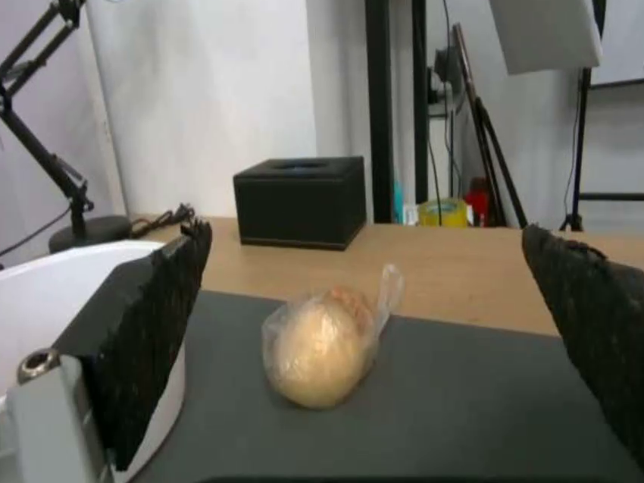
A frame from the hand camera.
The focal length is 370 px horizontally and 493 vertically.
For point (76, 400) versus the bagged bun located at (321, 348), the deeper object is the bagged bun located at (321, 348).
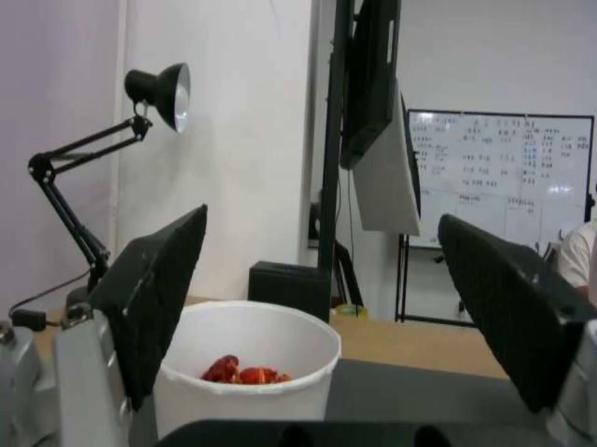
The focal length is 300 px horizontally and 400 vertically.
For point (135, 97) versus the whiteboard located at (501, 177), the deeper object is the whiteboard located at (501, 177).
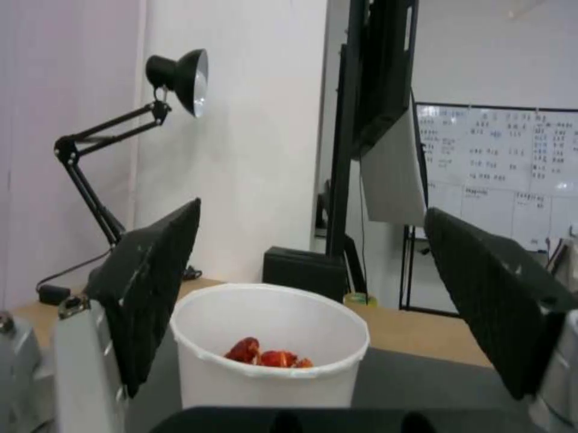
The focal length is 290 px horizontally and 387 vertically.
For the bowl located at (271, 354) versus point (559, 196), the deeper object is point (559, 196).
